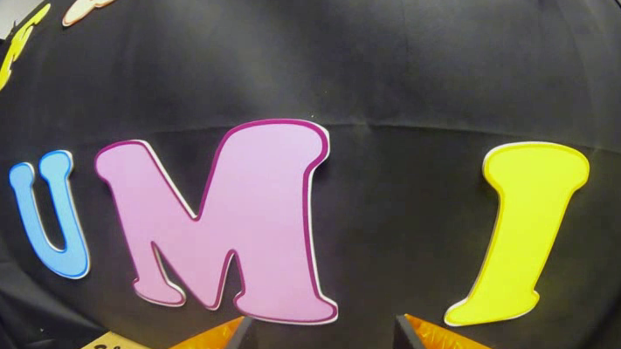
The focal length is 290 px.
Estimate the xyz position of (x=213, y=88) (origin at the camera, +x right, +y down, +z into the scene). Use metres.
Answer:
(-0.112, -0.116, 0.302)

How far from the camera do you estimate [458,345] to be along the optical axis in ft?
0.29

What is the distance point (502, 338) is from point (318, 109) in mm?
487

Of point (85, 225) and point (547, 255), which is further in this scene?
point (85, 225)

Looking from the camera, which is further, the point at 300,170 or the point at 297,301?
the point at 297,301

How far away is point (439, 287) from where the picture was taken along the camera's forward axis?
30.5cm

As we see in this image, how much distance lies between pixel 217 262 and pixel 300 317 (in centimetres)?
14.4

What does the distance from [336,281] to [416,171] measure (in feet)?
0.59

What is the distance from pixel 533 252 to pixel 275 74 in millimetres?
406

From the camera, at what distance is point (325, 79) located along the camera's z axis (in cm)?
28.2

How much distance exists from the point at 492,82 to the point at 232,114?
0.29m

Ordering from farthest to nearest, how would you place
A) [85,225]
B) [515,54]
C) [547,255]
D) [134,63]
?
[85,225], [134,63], [547,255], [515,54]

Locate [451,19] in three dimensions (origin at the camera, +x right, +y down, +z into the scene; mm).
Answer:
(155, -206, 245)

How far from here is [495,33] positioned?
237 mm

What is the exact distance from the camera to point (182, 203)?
0.33m

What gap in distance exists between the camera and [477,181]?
0.27m

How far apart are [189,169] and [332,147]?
0.17m

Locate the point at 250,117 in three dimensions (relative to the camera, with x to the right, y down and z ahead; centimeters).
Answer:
(-6.6, -7.2, 30.1)

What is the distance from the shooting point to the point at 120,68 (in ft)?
1.04

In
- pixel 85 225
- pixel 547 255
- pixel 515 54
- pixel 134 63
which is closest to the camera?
pixel 515 54

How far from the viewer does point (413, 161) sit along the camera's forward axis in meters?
0.28

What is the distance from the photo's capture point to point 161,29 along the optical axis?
0.30 m

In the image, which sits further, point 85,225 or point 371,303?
point 85,225
